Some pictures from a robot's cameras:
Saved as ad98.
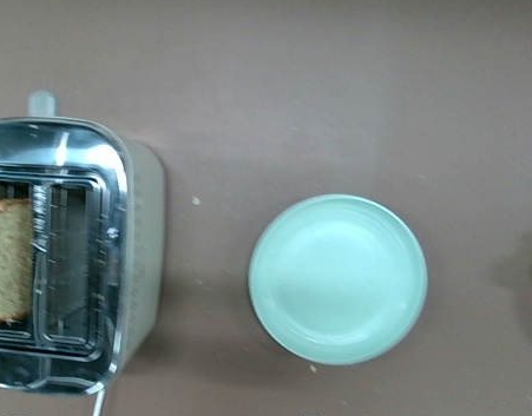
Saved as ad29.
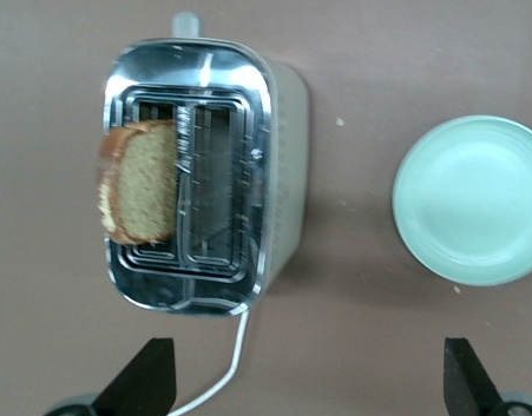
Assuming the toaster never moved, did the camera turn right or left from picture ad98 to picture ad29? Left.
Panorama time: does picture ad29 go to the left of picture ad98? Yes.
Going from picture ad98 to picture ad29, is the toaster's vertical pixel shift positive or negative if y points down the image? Negative.
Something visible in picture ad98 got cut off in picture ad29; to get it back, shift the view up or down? Up.
